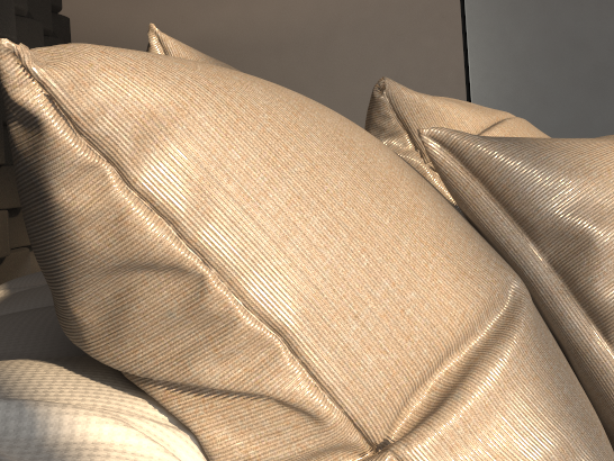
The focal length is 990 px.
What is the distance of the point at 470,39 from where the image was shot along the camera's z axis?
3748mm

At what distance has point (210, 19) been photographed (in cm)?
363

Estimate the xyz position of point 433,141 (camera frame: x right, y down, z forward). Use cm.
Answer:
(10, -7, 80)

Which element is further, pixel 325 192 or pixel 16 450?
pixel 325 192

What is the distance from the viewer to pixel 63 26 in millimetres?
3371

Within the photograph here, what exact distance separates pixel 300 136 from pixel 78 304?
7.3 inches

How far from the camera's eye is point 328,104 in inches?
145

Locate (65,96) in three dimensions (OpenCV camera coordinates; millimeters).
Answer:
(-140, -80, 606)

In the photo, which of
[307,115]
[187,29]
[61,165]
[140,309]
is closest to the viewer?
[61,165]

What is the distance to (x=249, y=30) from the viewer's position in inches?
143

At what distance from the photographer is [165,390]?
2.36 feet

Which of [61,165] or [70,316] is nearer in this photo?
[61,165]

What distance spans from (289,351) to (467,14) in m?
3.26

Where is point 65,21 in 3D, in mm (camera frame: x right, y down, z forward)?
(-788, -693, 3390)

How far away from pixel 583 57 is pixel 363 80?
2.93 feet

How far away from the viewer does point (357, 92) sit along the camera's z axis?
12.1 ft

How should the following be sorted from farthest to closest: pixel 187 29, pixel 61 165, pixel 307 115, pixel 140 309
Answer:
pixel 187 29 > pixel 307 115 > pixel 140 309 > pixel 61 165

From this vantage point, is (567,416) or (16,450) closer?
(16,450)

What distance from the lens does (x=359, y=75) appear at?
3.68 metres

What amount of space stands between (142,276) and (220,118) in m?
0.11

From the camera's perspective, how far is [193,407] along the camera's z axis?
0.71m

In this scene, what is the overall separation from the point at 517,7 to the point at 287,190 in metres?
3.30

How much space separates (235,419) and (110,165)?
0.64 ft
